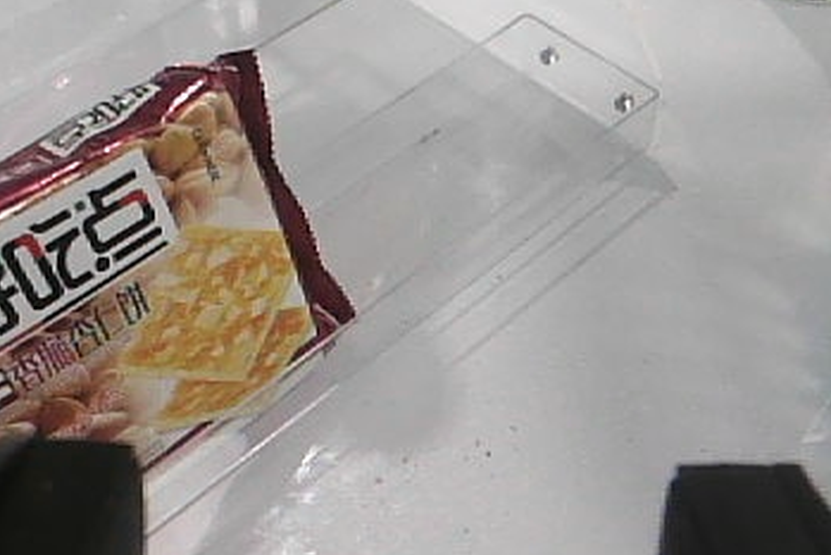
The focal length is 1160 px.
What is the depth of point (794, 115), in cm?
53.5
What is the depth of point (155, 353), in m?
0.379
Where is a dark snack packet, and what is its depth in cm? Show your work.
Location: (120, 284)
Edge pixels: (19, 152), (172, 448)
Apparent span = √((172 - 19)² + (448 - 152)²) = 333 px
Physical span ≈ 11.2 cm
Depth = focal length × physical span / apparent span = 1160 × 11.2 / 333 = 39.0 cm
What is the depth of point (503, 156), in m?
0.523
